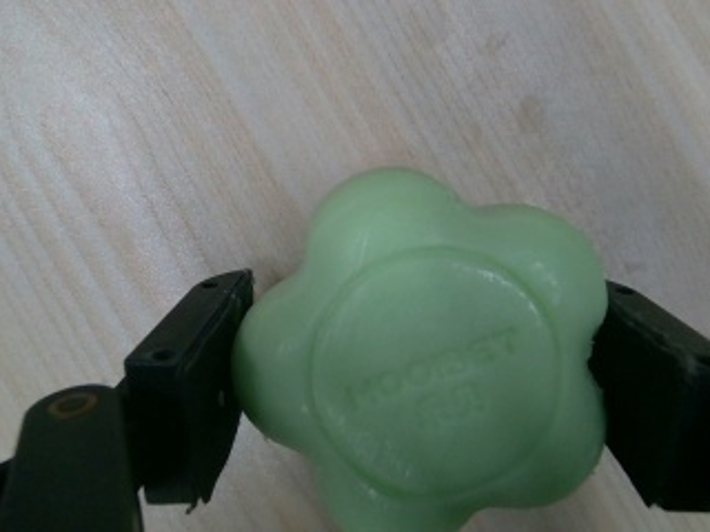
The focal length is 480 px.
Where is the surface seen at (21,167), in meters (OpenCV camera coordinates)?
(-0.073, -0.022, 0.106)

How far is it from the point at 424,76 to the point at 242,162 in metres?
0.044

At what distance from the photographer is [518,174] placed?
4.20 inches

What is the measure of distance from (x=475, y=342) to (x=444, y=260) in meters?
0.011

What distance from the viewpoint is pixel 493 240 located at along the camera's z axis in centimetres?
6.5

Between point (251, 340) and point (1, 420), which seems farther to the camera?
point (1, 420)

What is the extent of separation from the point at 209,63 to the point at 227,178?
0.082ft

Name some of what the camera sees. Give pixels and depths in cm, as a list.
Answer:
- green soap (424, 355): 6.2 cm

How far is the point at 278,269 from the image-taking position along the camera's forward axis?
10.8cm

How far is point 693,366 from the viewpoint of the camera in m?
0.063

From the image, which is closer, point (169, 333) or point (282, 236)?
point (169, 333)

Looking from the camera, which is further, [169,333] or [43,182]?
[43,182]

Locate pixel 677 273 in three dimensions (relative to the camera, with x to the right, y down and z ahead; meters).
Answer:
(0.074, 0.002, 0.109)

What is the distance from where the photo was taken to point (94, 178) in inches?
4.18

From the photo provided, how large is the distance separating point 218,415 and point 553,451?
5.0 cm

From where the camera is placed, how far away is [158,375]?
0.064 m

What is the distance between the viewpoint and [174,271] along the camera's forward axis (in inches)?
4.26

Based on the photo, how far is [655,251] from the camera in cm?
10.8
